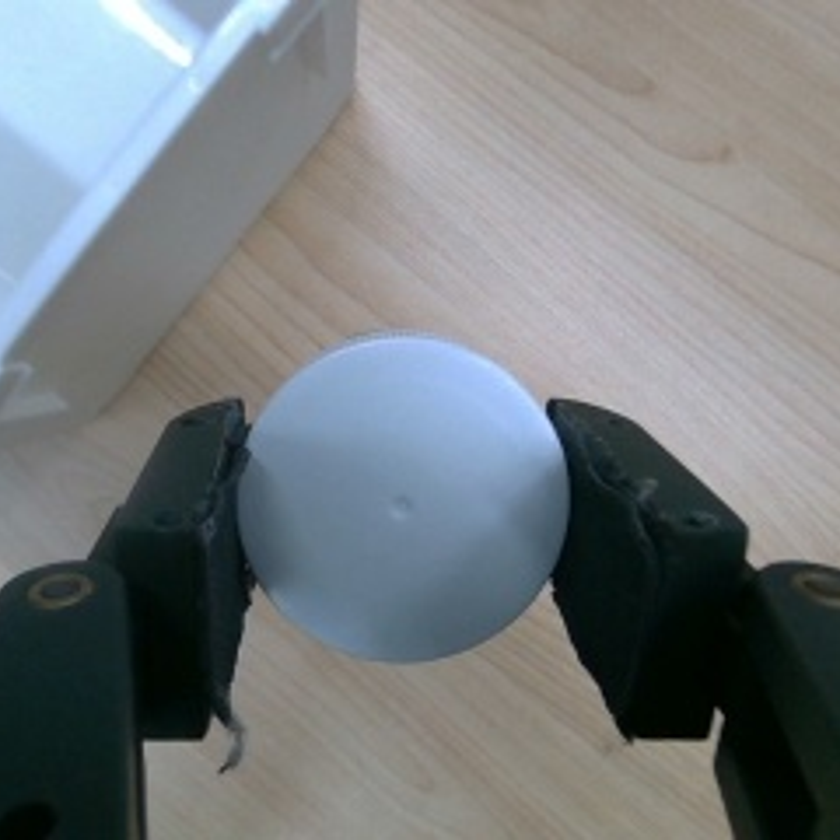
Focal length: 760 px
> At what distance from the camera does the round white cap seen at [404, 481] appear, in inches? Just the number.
3.6
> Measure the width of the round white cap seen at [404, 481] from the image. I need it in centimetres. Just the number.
4.0
